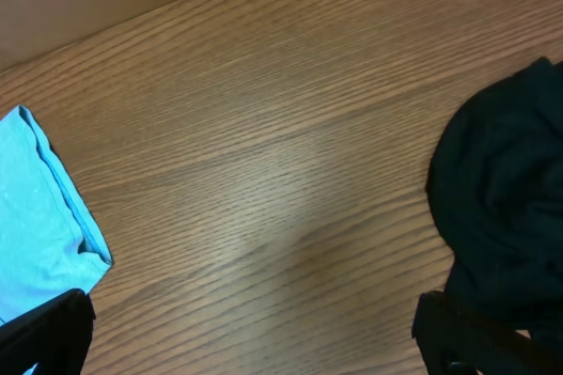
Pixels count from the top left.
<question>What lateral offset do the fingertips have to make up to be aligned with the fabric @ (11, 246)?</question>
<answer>23.6 cm left</answer>
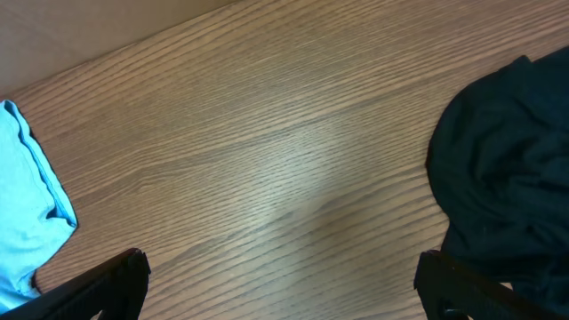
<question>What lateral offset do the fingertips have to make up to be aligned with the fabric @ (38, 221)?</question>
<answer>28.8 cm left</answer>
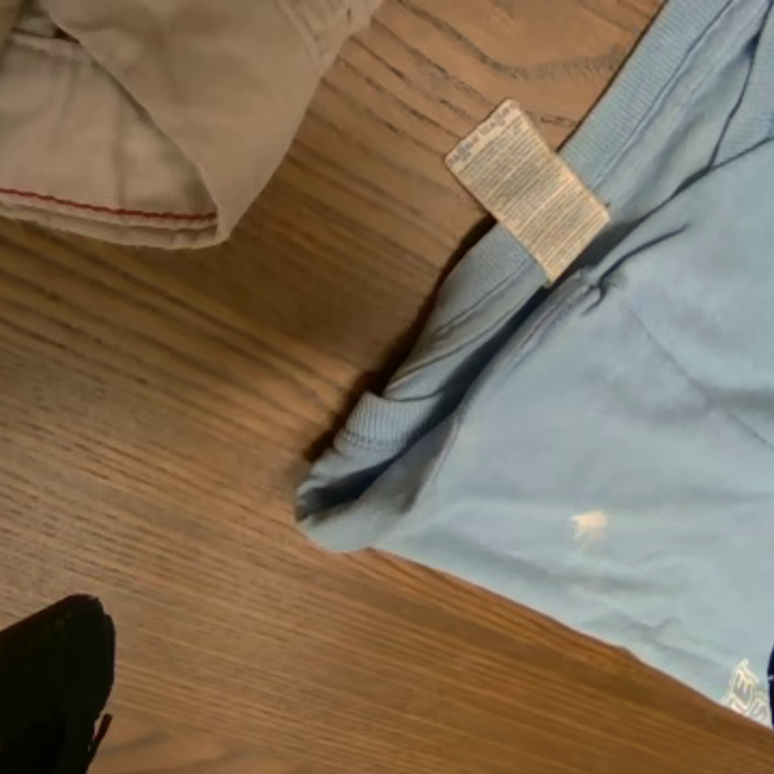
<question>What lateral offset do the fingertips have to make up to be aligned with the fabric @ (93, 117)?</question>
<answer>6.9 cm left</answer>
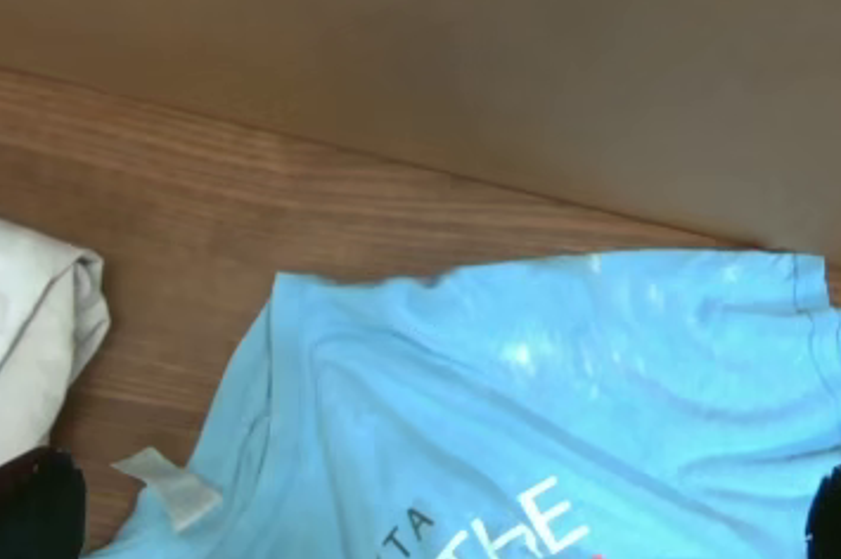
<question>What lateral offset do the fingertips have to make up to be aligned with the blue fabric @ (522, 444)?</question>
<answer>3.7 cm right</answer>
